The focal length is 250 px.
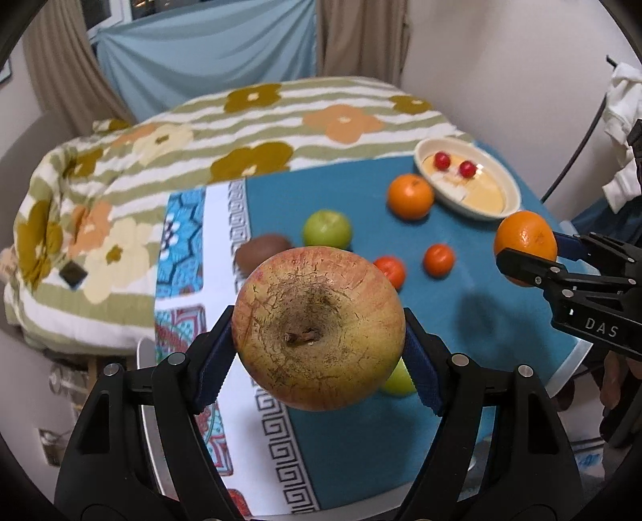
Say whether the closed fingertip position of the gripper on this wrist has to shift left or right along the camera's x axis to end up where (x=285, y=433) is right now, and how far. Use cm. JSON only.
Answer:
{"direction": "left", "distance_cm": 2.9}

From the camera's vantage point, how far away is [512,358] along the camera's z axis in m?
0.196

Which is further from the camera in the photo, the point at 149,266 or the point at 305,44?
the point at 305,44

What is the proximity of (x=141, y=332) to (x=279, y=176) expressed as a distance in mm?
426

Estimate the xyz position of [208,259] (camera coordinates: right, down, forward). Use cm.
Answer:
(-13.1, 1.7, 27.2)

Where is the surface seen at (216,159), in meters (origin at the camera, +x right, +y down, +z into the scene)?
(-0.322, -0.269, 0.698)

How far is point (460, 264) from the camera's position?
27.1 cm

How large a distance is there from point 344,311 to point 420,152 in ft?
1.200

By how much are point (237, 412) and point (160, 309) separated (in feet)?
0.465

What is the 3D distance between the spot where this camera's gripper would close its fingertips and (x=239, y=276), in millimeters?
158

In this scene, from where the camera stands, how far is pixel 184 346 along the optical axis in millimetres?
210

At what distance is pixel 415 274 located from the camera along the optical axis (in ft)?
0.868

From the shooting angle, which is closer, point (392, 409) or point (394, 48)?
point (392, 409)

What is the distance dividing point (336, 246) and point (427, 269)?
107 mm

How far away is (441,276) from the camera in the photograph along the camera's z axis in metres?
0.262

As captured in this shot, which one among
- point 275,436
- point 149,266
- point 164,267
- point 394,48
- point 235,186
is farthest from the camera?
point 394,48

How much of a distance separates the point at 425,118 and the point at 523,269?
946 mm

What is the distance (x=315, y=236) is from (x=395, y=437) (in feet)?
0.694

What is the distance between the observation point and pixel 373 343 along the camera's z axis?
0.254ft

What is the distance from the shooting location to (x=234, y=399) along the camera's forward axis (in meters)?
0.185

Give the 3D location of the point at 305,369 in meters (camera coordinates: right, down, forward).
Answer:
(-0.005, 0.041, 0.075)

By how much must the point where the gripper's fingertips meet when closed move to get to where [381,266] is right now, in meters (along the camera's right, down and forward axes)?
(0.062, -0.014, 0.108)

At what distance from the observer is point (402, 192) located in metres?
0.284

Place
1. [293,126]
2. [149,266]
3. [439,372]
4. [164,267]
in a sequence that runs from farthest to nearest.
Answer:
1. [293,126]
2. [149,266]
3. [164,267]
4. [439,372]

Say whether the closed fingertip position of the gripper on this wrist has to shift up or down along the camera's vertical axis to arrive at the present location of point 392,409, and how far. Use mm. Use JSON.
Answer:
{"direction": "down", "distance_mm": 116}

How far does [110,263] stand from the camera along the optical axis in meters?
0.469
